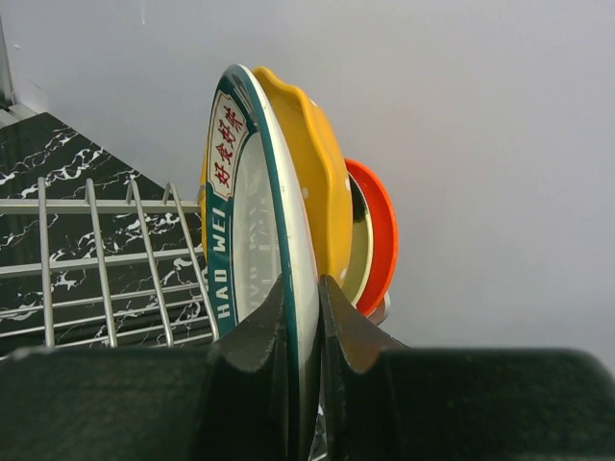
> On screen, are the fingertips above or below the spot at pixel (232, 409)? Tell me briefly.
In the image, the fingertips are above the spot at pixel (232, 409).
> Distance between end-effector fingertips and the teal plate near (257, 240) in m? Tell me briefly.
Estimated at 0.079 meters.
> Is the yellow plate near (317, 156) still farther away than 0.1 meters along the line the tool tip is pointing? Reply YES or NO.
NO.
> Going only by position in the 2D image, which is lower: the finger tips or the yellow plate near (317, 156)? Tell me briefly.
In the 2D image, the finger tips appear lower than the yellow plate near (317, 156).
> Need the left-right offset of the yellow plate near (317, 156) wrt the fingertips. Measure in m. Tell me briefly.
Should be 0.005 meters to the right.
